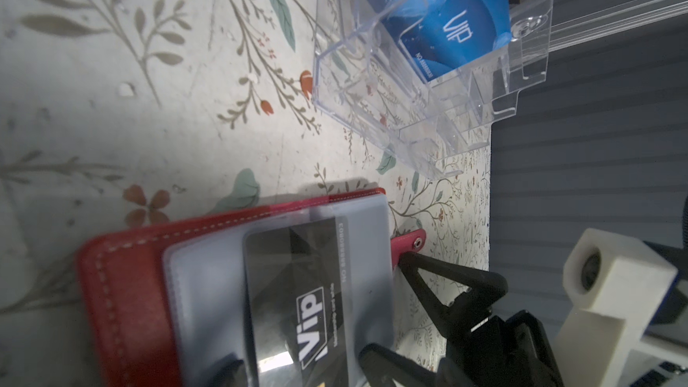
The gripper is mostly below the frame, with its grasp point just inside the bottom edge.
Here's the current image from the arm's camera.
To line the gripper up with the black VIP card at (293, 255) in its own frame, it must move 29 millimeters up.
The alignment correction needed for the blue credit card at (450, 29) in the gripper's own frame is 61 millimeters to the right and 111 millimeters up.
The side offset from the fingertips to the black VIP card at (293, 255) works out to 18 millimeters to the left.
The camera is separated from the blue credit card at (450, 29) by 145 millimeters.
